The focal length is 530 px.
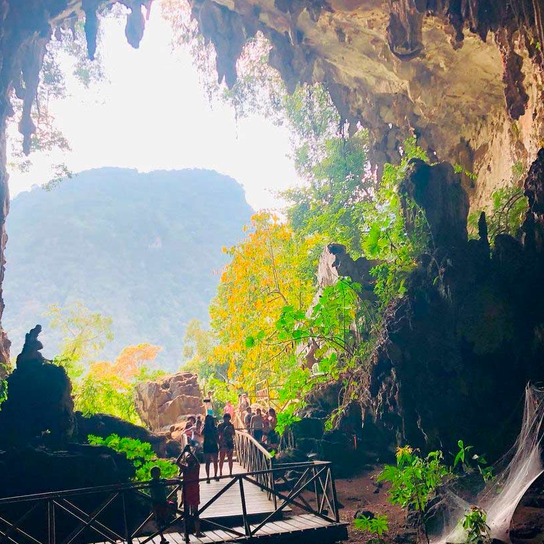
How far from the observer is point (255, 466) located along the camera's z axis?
1353 centimetres

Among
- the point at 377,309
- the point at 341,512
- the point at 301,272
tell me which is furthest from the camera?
the point at 301,272

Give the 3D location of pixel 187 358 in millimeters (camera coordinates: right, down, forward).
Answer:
(-8882, 9035, 54487)

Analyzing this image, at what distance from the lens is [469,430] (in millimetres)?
11597

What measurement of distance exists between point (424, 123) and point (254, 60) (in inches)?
472

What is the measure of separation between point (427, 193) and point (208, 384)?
77.4ft

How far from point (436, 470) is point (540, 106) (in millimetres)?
9627

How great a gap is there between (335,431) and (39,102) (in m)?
21.2

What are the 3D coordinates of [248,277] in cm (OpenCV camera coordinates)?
(-108, 24, 2366)

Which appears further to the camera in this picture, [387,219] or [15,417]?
[387,219]

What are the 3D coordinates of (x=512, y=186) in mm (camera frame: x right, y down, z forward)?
(6715, -2384, 15108)

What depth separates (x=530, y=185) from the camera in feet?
37.6

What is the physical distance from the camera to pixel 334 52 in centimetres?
2108

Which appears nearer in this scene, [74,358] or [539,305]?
[539,305]

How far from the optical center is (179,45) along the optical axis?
27369 mm

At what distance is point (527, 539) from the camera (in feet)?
26.6

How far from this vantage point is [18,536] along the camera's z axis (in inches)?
370

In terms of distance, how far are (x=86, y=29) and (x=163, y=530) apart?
18235 millimetres

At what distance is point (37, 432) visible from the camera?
1063 centimetres

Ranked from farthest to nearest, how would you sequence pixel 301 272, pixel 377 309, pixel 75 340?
pixel 75 340
pixel 301 272
pixel 377 309

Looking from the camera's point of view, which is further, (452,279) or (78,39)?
(78,39)

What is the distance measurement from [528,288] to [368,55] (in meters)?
12.1

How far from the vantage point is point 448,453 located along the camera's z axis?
11.6m
